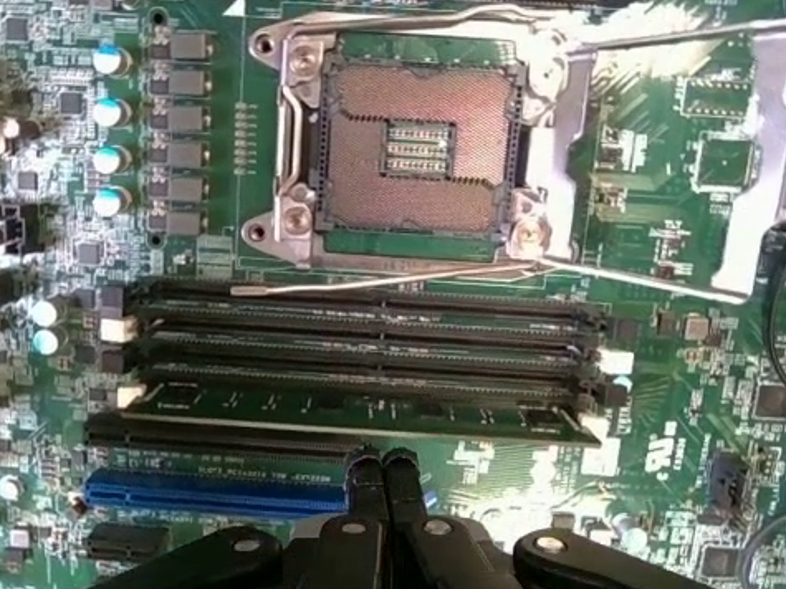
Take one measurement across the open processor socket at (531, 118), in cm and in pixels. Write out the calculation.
Actual size: about 7.3 cm
Edge pixels: (524, 264), (537, 11)
Size in pixels = sqrt((537 - 524)^2 + (264 - 11)^2) = 253 px
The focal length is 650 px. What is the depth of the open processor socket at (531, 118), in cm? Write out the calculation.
Distance from the camera = focal length * actual size / size in pixels = 650 * 7.3 / 253 = 18.8 cm
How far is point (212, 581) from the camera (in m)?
0.089
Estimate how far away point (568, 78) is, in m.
0.184
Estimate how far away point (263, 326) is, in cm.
20.3
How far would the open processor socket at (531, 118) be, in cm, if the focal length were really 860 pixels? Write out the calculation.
Distance from the camera = focal length * actual size / size in pixels = 860 * 7.3 / 253 = 24.8 cm
